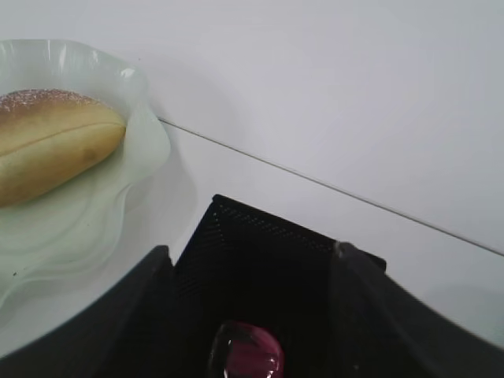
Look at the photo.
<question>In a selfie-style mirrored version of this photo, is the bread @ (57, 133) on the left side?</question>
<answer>no</answer>
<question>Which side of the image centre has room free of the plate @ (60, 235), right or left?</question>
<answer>right</answer>
